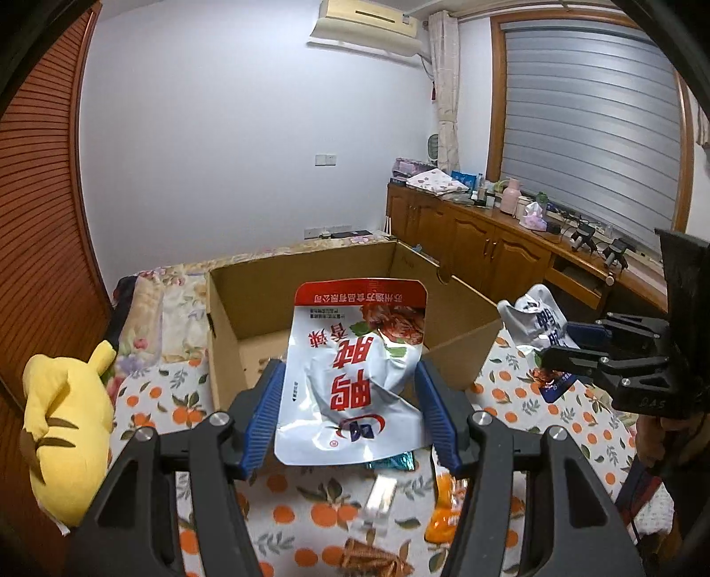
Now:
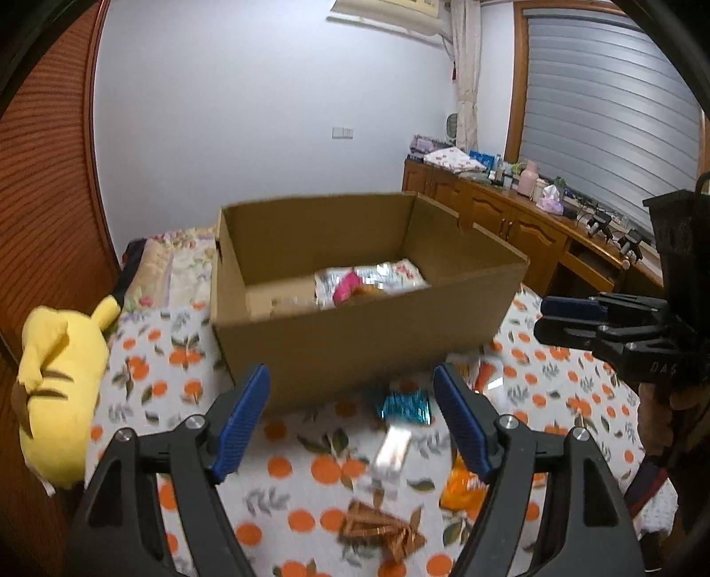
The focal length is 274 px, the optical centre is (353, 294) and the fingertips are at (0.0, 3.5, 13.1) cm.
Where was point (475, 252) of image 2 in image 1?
[455, 301]
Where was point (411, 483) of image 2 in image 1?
[398, 522]
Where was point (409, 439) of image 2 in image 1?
[395, 484]
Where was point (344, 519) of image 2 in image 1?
[342, 554]
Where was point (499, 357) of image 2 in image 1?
[480, 399]
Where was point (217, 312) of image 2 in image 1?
[214, 379]
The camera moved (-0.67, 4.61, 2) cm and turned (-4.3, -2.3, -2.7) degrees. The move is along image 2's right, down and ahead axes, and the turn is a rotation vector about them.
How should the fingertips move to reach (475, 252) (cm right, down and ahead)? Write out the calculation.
Same point in image 1: (455, 301)
Lens distortion: too large to triangulate
Depth ≈ 32.5 cm
Right of the camera ≈ 15.8 cm
Down from the camera ≈ -5.5 cm
Offset = (right, down, depth) - fingertips = (15.8, -5.5, 32.5) - (0.0, 3.5, 13.1) = (15.8, -9.0, 19.4) cm
Between the fingers? no
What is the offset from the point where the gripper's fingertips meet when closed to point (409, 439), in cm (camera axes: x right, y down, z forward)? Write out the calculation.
Same point in image 1: (395, 484)
Lens distortion: too large to triangulate
Depth ≈ 20.2 cm
Right of the camera ≈ 4.7 cm
Down from the camera ≈ 12.0 cm
Offset = (right, down, depth) - fingertips = (4.7, 12.0, 20.2) - (0.0, 3.5, 13.1) = (4.7, 8.5, 7.1) cm
Between the fingers? no
